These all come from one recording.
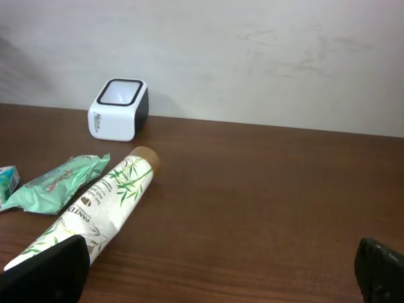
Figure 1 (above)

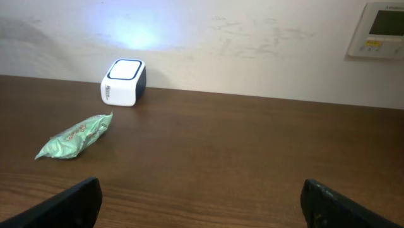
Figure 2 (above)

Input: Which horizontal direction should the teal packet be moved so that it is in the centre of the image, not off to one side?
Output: right
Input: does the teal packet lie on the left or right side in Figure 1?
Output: left
